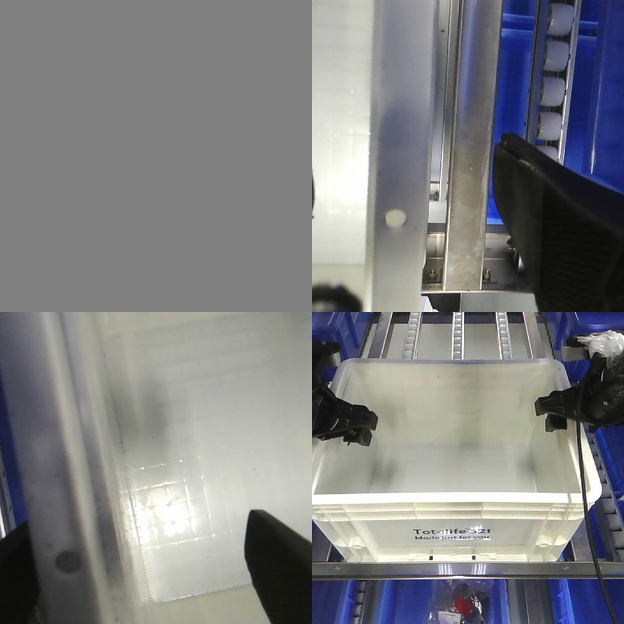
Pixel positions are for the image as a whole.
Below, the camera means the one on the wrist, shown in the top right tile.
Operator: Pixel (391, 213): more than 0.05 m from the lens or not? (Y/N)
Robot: Y.
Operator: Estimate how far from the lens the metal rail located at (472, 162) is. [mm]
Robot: About 274 mm.
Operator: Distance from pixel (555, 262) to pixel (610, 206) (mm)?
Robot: About 22 mm.
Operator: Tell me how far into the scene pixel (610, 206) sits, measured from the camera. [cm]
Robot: About 6.9 cm.
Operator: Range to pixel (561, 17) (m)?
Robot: About 0.305 m.
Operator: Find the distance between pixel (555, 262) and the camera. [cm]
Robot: About 8.1 cm.
